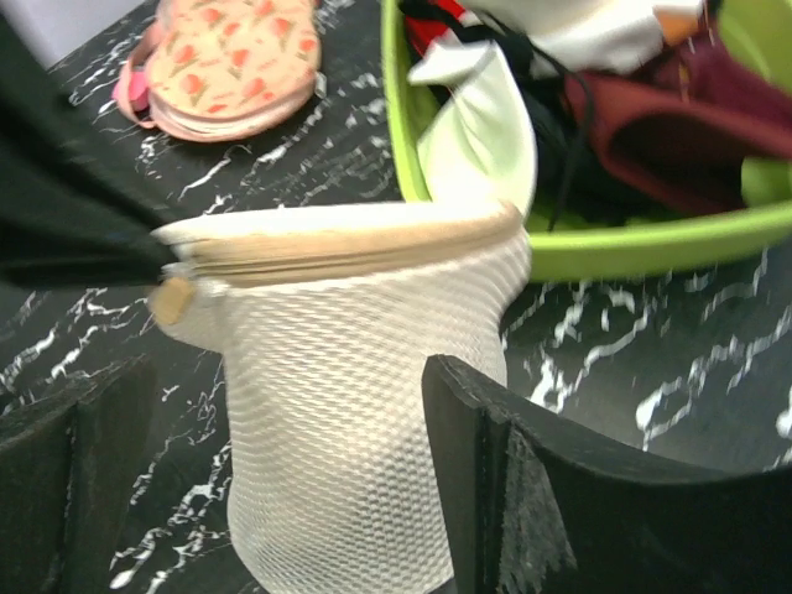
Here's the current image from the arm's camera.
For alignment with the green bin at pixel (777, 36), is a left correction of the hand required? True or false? False
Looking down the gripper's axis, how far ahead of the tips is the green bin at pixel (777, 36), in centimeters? Approximately 29.2 cm
